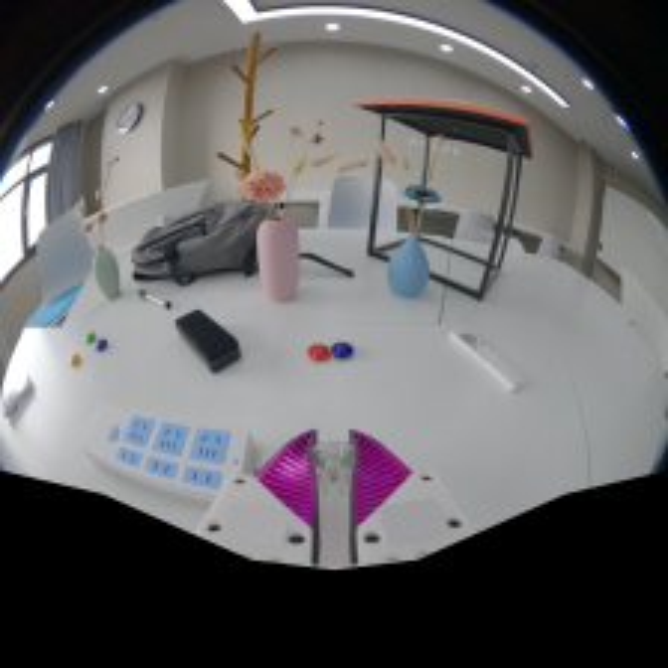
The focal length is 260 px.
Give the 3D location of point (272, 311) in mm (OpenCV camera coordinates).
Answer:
(-112, -39, 465)

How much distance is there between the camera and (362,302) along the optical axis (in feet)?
1.662

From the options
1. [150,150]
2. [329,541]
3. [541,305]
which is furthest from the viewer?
[150,150]

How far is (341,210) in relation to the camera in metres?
1.406

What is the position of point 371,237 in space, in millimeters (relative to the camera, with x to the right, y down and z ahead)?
(103, -269, 693)

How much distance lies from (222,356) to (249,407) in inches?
3.18

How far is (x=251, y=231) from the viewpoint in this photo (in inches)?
21.62

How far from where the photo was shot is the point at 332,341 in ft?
1.315

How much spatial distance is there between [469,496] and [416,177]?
2.824m

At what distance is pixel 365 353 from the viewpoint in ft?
1.248

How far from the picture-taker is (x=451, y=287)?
1.948ft

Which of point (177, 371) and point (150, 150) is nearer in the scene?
point (177, 371)

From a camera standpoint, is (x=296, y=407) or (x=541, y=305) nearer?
(x=296, y=407)

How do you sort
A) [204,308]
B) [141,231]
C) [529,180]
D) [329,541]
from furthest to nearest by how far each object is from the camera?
[529,180], [141,231], [204,308], [329,541]

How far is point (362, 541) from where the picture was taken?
0.198 feet

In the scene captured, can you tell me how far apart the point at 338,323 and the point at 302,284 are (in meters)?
0.169

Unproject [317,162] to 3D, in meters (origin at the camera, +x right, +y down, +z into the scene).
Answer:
(-0.031, -0.310, 0.400)

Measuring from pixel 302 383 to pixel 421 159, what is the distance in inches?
108.82

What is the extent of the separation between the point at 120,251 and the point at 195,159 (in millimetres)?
1886

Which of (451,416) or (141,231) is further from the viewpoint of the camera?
(141,231)

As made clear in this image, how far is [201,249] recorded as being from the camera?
1.725ft

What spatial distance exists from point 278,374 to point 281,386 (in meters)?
0.023

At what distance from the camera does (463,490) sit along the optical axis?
0.666 ft
